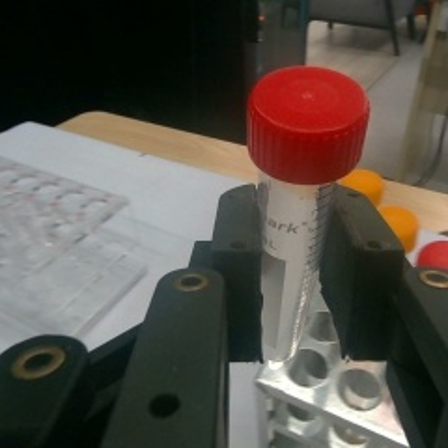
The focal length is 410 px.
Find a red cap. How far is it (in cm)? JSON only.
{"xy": [308, 101], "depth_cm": 6.7}
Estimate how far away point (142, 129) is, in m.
0.572
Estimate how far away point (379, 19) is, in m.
2.842
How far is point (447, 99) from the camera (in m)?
1.354
